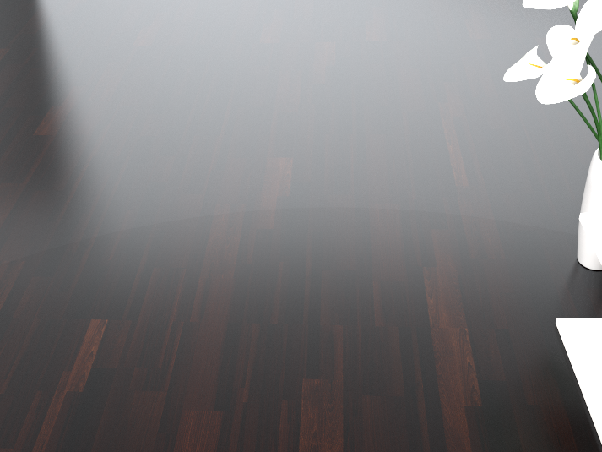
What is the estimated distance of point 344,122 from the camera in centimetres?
248

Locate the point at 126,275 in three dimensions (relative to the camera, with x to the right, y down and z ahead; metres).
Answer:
(-0.45, 0.13, 1.91)

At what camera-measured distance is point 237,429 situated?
5.05 ft

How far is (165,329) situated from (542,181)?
116 cm

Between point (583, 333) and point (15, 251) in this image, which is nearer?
point (583, 333)

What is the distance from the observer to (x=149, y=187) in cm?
222

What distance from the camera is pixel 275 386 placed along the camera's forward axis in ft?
5.32

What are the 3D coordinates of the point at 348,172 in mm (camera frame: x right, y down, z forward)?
(142, -161, 2246)

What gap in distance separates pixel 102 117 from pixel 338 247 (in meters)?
1.08

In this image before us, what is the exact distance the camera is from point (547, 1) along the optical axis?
149 cm

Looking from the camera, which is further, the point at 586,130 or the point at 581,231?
the point at 586,130

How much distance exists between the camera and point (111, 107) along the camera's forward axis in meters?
2.61

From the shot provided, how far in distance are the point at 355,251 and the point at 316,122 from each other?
67cm

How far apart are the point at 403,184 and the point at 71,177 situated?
1014mm

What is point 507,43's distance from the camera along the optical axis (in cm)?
291

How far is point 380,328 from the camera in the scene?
1.75 metres

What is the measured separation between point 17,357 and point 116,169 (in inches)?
30.4

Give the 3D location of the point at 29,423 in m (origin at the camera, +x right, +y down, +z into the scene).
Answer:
(-0.57, 0.41, 1.56)

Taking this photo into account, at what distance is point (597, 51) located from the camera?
9.25 ft

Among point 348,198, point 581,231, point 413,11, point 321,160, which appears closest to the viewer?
point 581,231

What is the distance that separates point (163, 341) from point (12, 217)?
2.33 ft

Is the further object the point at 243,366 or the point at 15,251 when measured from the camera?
the point at 15,251

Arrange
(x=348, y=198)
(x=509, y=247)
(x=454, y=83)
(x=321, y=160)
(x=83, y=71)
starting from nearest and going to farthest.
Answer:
(x=509, y=247) → (x=348, y=198) → (x=321, y=160) → (x=454, y=83) → (x=83, y=71)
